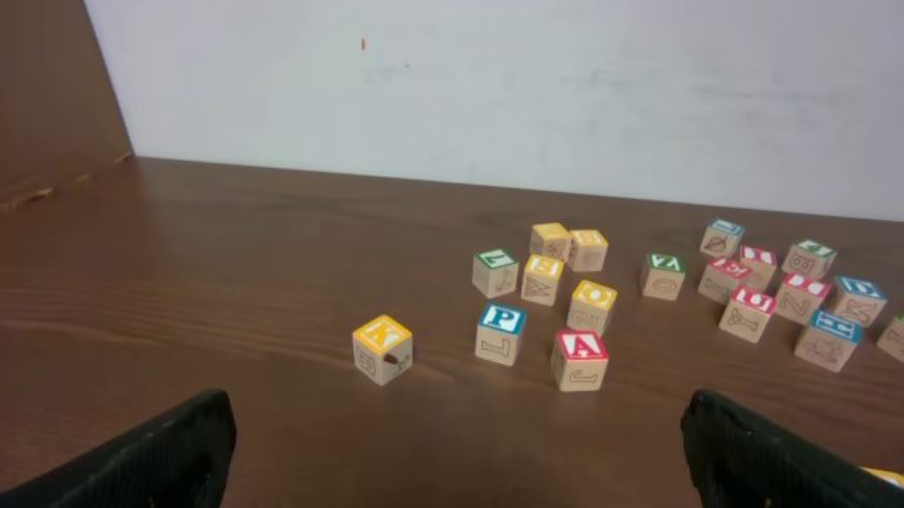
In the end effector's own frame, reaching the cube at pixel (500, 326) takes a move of 3.3 centimetres right, 11.7 centimetres down and 19.9 centimetres forward.
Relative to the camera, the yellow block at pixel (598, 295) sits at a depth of 36.1 centimetres.
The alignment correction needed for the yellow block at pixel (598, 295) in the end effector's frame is 11.3 centimetres right and 11.6 centimetres down.
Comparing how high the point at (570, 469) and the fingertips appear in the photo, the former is lower.
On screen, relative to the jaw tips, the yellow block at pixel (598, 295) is higher.
